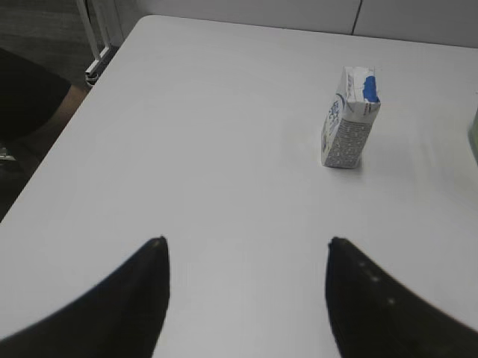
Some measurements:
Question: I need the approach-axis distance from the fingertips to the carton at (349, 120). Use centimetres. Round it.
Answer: Close to 28 centimetres.

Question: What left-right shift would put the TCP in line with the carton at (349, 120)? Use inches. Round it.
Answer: My estimate is 4 inches to the right.

